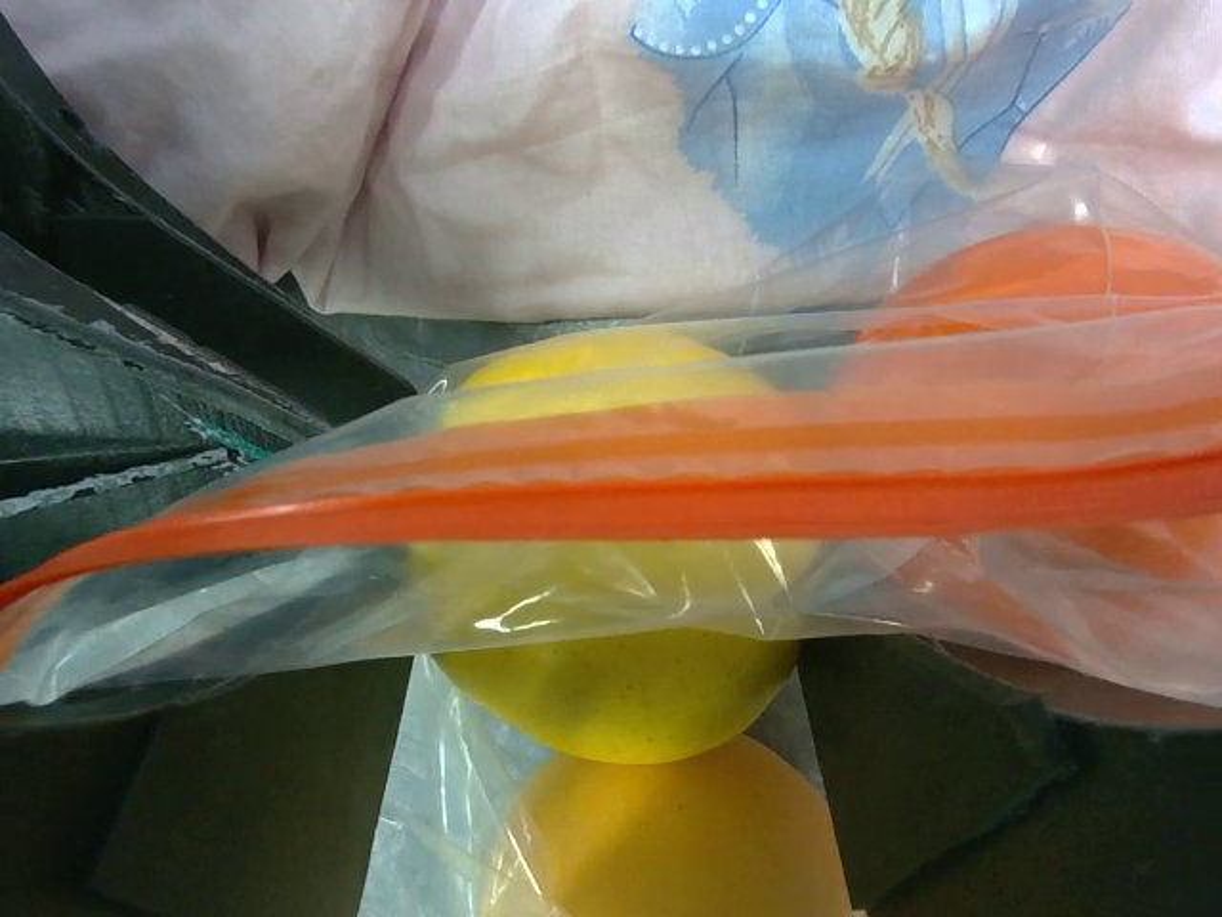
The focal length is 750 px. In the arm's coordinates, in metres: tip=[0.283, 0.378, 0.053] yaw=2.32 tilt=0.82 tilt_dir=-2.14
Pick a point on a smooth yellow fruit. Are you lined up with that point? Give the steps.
Smooth yellow fruit: at (718, 831)
Going straight down, the gripper lands at: (601, 545)
Error right in the image ≈ 0.026 m
Error up in the image ≈ -0.046 m
Image right, in the arm's axes = (cos(yaw), sin(yaw)) = (cos(2.32), sin(2.32)) = (-0.681, 0.732)
Image up, in the arm's axes = (-sin(yaw), cos(yaw)) = (-0.732, -0.681)
Move = error right × image right + error up × image up = 0.026 × (-0.681, 0.732) + (-0.046) × (-0.732, -0.681) = (0.016, 0.050) m
Goal = tip + move = (0.283, 0.378) + (0.016, 0.050) = (0.299, 0.428) m
Distance to move = √(0.016² + 0.050²) = 0.052 m
Lined up (within 0.02 m)? 0.052 ≥ 0.02, so no
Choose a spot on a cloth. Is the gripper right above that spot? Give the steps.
Cloth: at (499, 161)
Going straight down, the gripper lands at: (601, 545)
Error right in the image ≈ -0.028 m
Error up in the image ≈ 0.081 m
Image right, in the arm's axes = (cos(yaw), sin(yaw)) = (cos(2.32), sin(2.32)) = (-0.681, 0.732)
Image up, in the arm's axes = (-sin(yaw), cos(yaw)) = (-0.732, -0.681)
Move = error right × image right + error up × image up = -0.028 × (-0.681, 0.732) + 0.081 × (-0.732, -0.681) = (-0.040, -0.076) m
Goal = tip + move = (0.283, 0.378) + (-0.040, -0.076) = (0.243, 0.302) m
Distance to move = √((-0.040)² + (-0.076)²) = 0.086 m
Lined up (within 0.02 m)? 0.086 ≥ 0.02, so no
